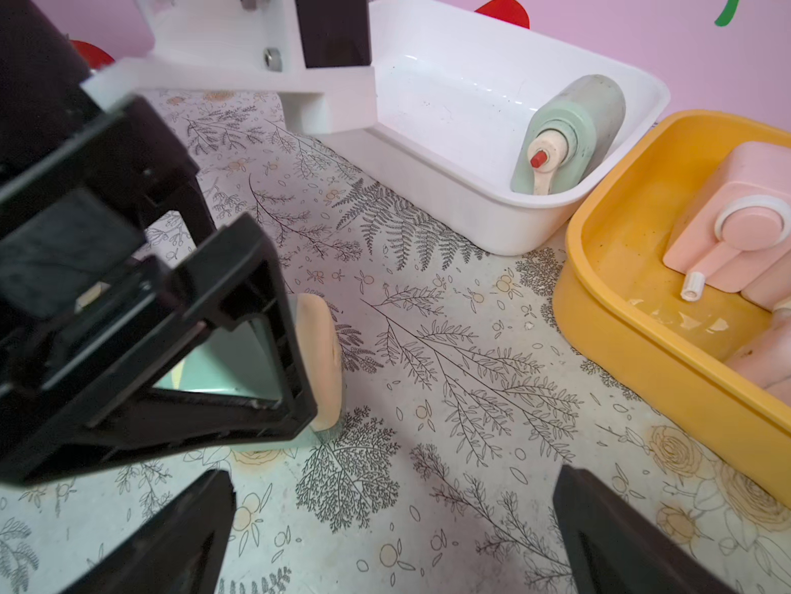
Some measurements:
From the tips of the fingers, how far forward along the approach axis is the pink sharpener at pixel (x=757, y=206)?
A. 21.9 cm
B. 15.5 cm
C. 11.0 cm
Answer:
B
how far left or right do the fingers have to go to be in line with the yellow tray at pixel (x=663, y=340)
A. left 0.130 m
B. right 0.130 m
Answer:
B
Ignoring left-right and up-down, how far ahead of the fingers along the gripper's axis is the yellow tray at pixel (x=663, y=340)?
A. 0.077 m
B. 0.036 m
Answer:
A
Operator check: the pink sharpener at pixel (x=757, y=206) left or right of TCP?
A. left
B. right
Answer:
B
